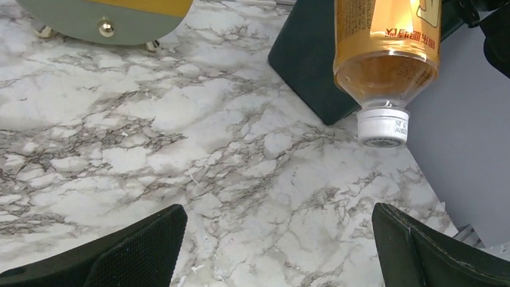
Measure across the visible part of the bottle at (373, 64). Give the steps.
Real span ≈ 6.2 cm
Edges: (334, 64), (438, 66)
Span in the image = sqrt((438 - 334)^2 + (66 - 64)^2) = 104 px
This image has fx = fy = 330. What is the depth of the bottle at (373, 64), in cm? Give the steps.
Distance = focal length * real span / span in the image = 330 * 6.2 / 104 = 19.7 cm
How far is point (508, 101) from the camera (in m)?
0.701
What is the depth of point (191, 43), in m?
0.631
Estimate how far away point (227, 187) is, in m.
0.531
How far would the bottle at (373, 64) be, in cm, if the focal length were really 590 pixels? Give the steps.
Distance = focal length * real span / span in the image = 590 * 6.2 / 104 = 35.2 cm
